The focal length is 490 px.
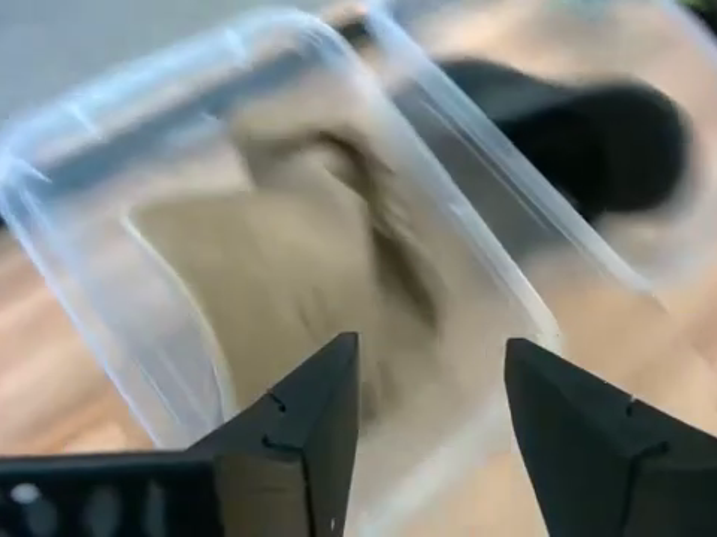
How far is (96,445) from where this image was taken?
0.353 meters

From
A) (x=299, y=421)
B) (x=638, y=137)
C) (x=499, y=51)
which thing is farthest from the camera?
(x=499, y=51)

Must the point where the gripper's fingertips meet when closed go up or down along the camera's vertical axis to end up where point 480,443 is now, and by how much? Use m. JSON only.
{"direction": "down", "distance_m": 0.128}

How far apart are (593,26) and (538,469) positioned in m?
0.621

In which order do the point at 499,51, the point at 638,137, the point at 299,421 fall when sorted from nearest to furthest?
the point at 299,421 → the point at 638,137 → the point at 499,51

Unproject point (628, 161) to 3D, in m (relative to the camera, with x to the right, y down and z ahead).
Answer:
(0.200, -0.079, 0.344)

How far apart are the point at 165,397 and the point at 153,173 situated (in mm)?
180

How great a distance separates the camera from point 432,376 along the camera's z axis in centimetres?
39.3

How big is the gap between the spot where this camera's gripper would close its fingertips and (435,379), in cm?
29.7

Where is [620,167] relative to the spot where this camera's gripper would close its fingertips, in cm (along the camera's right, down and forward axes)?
(17.8, -9.6, 24.0)

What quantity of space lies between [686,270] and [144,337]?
52.2 cm

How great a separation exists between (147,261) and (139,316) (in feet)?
0.145

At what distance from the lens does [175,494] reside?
0.121 feet

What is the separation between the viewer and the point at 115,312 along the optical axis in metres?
0.379

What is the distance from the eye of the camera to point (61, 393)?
0.359 metres

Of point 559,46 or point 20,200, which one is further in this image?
point 559,46

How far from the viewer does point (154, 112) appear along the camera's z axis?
0.421m

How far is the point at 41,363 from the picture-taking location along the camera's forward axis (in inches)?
14.28

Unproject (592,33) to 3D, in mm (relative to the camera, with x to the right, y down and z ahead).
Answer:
(276, -278, 550)

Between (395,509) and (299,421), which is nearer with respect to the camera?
(299,421)

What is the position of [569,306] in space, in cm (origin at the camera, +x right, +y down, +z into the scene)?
(20.3, 3.7, 44.8)

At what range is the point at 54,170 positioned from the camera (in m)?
0.399

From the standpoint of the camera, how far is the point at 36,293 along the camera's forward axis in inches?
14.77

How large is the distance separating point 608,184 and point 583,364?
173 mm

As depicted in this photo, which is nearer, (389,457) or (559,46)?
(389,457)

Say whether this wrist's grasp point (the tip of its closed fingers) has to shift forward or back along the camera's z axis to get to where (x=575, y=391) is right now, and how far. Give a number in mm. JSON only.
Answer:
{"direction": "back", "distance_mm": 32}

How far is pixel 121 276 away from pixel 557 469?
37.7 centimetres
